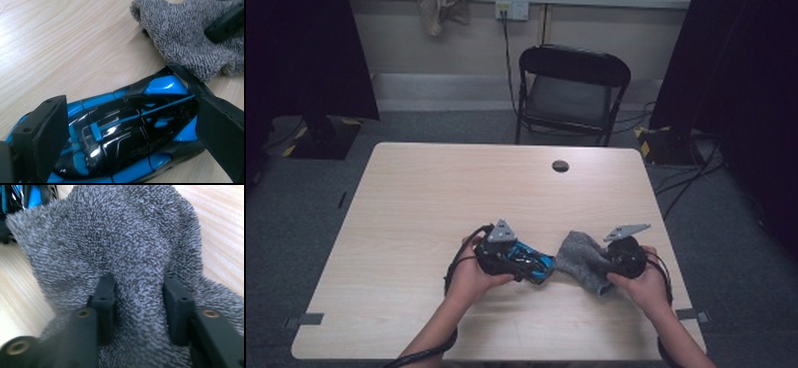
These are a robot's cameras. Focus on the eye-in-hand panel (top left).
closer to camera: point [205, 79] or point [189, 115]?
point [189, 115]

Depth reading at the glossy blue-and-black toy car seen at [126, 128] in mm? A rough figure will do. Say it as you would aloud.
one hundred fourteen millimetres

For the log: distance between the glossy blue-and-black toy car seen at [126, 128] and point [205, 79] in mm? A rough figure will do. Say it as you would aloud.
ninety-two millimetres

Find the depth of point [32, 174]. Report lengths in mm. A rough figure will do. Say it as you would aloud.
sixty-six millimetres

